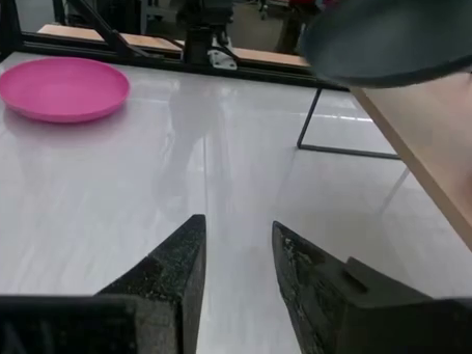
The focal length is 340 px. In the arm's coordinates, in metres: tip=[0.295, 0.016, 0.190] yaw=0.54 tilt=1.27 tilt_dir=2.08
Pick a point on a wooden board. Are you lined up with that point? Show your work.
Wooden board: at (441, 118)
Going straight down, the gripper lands: below the image
Error right in the image ≈ 0.231 m
Error up in the image ≈ 0.212 m
Image right, in the arm's axes = (cos(yaw), sin(yaw)) = (cos(0.54), sin(0.54)) = (0.858, 0.514)
Image up, in the arm's axes = (-sin(yaw), cos(yaw)) = (-0.514, 0.858)
Move = error right × image right + error up × image up = 0.231 × (0.858, 0.514) + 0.212 × (-0.514, 0.858) = (0.089, 0.301) m
New position = tip + move = (0.295, 0.016) + (0.089, 0.301) = (0.384, 0.317) m
Distance to move = √(0.089² + 0.301²) = 0.314 m
Lined up (within 0.02 m)? 0.314 ≥ 0.02, so no
